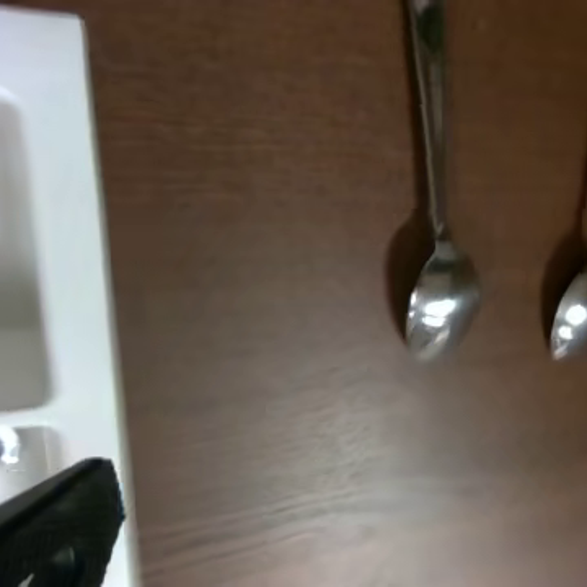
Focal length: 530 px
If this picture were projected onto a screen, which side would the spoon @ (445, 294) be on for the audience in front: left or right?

right

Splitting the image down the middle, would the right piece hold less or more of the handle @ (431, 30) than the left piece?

more

